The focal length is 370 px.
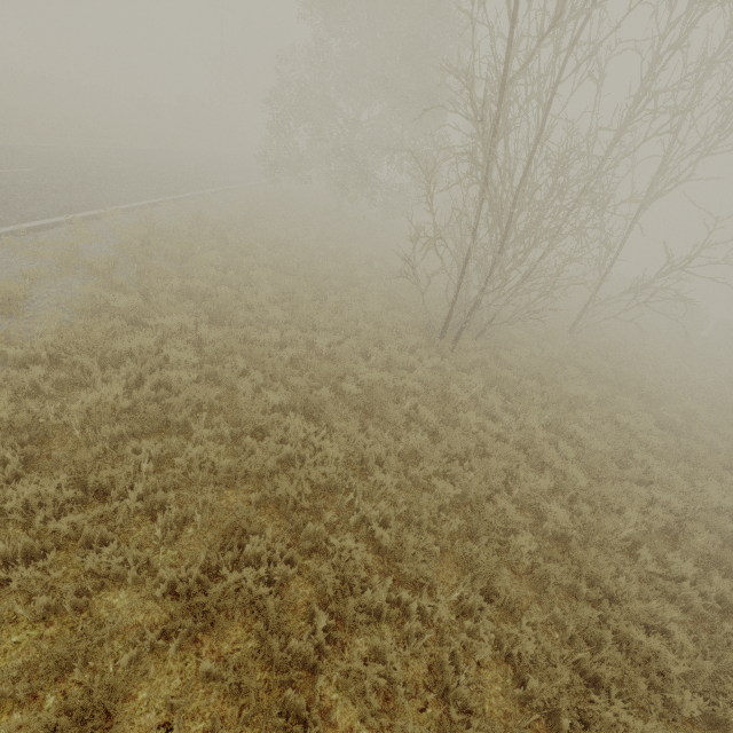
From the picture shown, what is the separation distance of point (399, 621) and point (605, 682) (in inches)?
93.7

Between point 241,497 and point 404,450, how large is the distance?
301cm

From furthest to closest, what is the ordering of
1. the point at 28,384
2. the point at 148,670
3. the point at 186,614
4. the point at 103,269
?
the point at 103,269 > the point at 28,384 > the point at 186,614 > the point at 148,670

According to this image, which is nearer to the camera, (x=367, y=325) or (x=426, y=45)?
(x=367, y=325)

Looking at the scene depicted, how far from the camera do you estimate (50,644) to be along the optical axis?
11.3 feet

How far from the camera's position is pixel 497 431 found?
7973 millimetres

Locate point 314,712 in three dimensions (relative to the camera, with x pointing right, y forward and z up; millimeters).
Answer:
(-478, 3365, -3181)

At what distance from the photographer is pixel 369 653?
4.09 metres

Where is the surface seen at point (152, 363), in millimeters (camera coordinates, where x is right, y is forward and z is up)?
(-3939, 6758, 53)

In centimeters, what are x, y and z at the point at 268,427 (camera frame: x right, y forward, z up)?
(-168, 627, -105)

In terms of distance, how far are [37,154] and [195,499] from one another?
18.9 m

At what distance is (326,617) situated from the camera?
396 cm

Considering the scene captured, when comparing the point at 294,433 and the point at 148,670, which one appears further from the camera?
the point at 294,433

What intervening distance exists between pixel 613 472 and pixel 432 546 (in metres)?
4.98

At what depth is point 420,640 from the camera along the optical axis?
4.35m

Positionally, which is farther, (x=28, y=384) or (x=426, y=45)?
(x=426, y=45)

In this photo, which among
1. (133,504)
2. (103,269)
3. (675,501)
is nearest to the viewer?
(133,504)

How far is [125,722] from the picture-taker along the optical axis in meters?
2.88

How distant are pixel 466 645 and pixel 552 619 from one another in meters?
1.46

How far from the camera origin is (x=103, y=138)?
22.9 metres
